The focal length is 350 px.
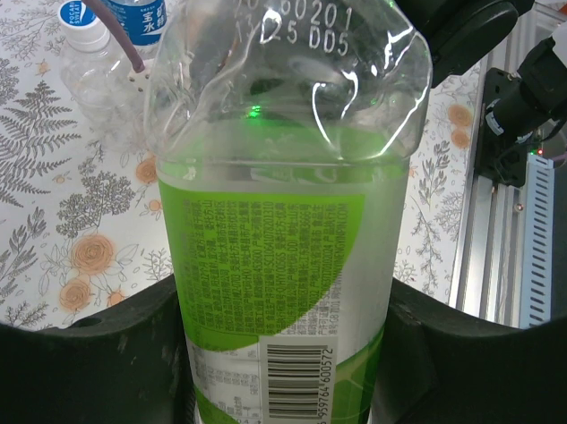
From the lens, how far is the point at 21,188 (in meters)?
0.358

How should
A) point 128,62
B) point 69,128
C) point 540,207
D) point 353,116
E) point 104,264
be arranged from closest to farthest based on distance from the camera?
point 353,116
point 128,62
point 104,264
point 69,128
point 540,207

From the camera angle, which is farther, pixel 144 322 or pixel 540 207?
pixel 540 207

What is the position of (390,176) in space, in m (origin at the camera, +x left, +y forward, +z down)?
(-0.019, 0.063, -0.006)

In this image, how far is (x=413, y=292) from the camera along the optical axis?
0.309 ft

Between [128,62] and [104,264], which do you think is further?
[104,264]

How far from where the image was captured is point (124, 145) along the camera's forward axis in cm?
39.7

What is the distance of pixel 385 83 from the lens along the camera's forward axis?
64 millimetres

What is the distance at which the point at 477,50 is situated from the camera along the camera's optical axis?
16.7 cm

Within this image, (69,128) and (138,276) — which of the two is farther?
(69,128)

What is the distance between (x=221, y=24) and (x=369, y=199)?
1.65 inches

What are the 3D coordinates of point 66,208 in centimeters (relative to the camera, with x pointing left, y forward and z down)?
(22.5, 35.9, -0.3)

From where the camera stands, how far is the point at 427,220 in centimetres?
43.4

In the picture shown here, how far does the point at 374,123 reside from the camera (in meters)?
0.061

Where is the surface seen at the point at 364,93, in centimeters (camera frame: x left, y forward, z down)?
(-1.4, 6.2, -2.1)

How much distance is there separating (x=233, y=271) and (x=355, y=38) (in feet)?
0.162

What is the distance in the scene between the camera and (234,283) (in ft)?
0.226

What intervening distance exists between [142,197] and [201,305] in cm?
33.5

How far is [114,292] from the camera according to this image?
0.339 meters

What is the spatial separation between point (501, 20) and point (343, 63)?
137 mm

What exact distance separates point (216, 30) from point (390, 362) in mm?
80

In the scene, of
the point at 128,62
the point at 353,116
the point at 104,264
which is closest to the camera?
the point at 353,116

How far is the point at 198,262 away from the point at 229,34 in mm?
44
